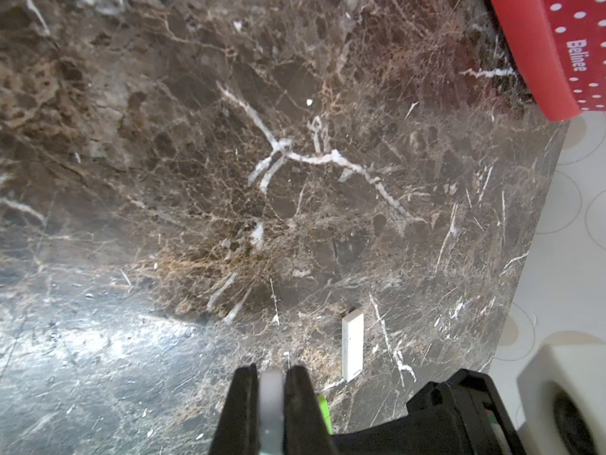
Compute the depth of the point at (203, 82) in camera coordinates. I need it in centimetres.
13.3
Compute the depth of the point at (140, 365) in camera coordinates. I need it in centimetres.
15.1
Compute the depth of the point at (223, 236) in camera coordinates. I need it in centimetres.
16.2
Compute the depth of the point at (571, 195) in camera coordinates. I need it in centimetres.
56.0
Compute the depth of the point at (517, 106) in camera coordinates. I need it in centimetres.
36.2
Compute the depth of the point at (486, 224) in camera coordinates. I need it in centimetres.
39.4
